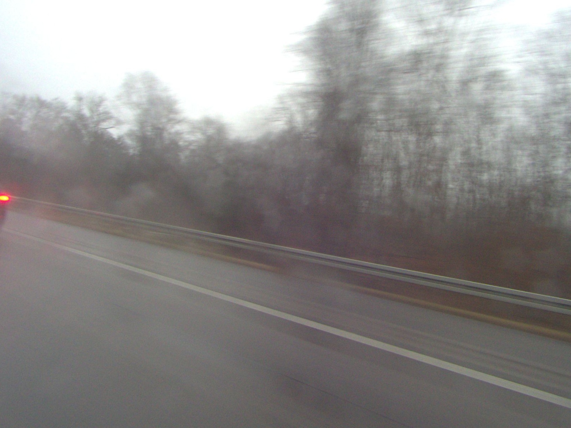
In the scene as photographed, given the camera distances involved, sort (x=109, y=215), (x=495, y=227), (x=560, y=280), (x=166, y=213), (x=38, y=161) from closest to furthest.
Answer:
(x=38, y=161)
(x=109, y=215)
(x=560, y=280)
(x=495, y=227)
(x=166, y=213)

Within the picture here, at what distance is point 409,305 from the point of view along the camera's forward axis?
817 cm

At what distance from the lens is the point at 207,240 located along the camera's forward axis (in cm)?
1276

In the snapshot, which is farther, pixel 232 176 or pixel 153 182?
pixel 153 182

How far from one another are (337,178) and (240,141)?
24.9 feet

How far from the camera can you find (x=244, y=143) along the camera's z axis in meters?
25.5

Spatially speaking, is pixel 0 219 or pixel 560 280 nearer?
pixel 0 219

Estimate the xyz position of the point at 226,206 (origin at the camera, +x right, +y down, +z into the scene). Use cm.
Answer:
(-478, -59, 2902)

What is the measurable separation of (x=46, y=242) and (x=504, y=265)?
19076 mm

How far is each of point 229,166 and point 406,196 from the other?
14531mm

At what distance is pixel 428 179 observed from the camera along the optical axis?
2608 cm

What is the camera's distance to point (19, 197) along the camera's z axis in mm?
9056

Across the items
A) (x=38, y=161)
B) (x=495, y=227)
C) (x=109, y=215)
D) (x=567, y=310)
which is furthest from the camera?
(x=495, y=227)

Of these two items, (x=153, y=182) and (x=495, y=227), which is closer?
(x=495, y=227)

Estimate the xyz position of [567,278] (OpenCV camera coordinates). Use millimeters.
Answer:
(14605, 3223, 17551)

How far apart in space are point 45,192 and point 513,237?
1967 centimetres

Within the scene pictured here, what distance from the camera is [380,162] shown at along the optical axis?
927 inches

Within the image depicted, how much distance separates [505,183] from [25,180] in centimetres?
2959

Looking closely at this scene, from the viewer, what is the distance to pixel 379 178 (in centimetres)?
2158

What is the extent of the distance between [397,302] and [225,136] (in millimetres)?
19468

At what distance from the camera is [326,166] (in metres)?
26.2

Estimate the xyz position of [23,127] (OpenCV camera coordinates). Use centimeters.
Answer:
(-641, -205, 899)

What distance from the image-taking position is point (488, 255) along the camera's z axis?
60.1 feet
